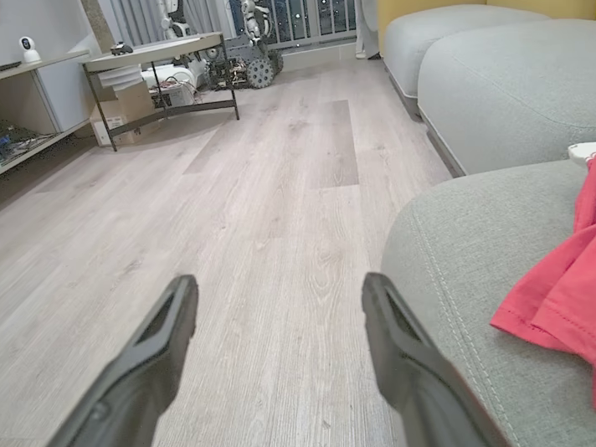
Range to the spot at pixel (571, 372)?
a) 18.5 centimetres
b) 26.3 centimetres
b
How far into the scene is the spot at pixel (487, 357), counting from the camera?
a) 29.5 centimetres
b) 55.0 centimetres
a
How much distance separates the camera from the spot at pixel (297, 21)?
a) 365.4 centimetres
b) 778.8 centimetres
a
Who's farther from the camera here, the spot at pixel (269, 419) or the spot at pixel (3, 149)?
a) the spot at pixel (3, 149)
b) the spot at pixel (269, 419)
a
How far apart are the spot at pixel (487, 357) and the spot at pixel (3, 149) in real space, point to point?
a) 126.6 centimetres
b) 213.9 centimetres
b
